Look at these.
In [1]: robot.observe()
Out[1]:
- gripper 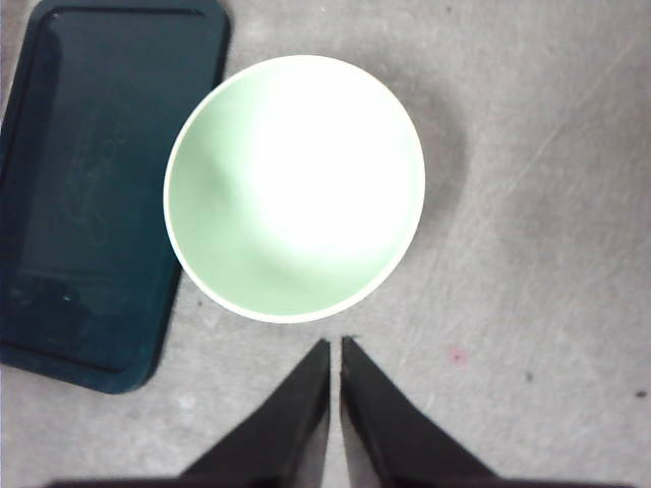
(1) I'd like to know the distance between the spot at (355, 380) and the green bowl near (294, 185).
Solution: around 20.4cm
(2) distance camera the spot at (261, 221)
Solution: around 29.1cm
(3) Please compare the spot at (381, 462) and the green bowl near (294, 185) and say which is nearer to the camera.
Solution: the spot at (381, 462)
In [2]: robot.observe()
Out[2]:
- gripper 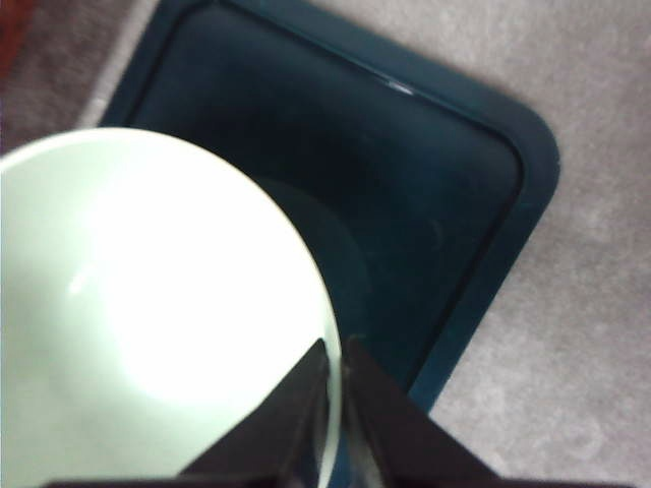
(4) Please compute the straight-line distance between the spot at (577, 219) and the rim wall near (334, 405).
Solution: around 10.9cm
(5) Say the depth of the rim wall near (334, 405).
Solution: around 10.6cm
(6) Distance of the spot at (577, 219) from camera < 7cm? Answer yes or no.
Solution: no
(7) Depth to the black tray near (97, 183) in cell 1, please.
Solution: around 31.2cm
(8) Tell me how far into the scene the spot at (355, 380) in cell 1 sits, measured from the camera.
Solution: around 9.8cm
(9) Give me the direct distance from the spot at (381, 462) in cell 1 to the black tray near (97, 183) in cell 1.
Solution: around 30.3cm
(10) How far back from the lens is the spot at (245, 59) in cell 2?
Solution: around 17.0cm
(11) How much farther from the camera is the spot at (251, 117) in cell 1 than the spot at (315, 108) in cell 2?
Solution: 10.6cm
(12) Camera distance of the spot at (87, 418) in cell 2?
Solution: around 15.0cm
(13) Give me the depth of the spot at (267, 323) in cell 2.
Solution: around 14.5cm
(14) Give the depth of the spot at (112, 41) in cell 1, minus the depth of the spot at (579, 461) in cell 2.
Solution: 16.6cm
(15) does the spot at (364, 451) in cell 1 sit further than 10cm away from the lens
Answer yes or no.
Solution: no
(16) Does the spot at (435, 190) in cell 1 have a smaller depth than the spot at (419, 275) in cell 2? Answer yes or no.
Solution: no
